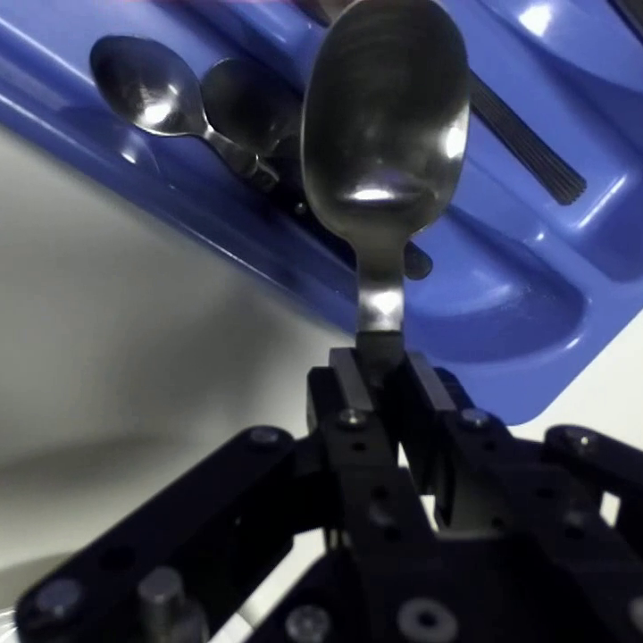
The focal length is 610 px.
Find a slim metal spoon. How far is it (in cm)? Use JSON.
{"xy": [387, 95], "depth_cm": 15.4}
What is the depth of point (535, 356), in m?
0.267
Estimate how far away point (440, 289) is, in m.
0.292
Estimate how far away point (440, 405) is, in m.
0.131
